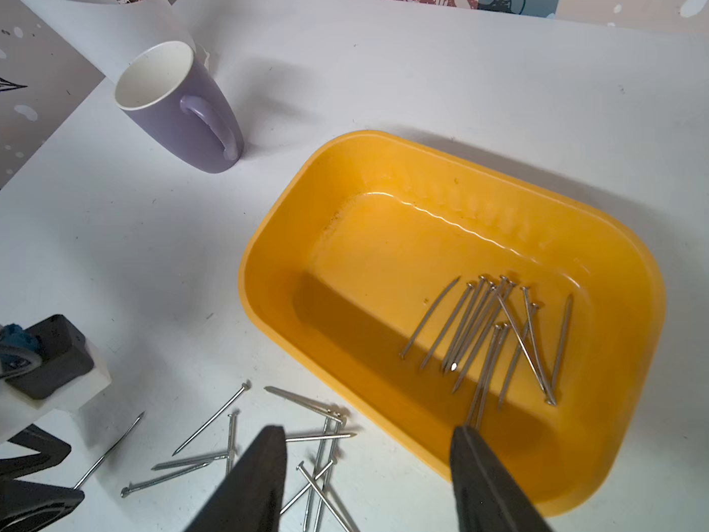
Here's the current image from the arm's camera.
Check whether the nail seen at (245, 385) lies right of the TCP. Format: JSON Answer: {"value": false}
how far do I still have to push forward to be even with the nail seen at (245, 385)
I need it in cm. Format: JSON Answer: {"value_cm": 13.5}
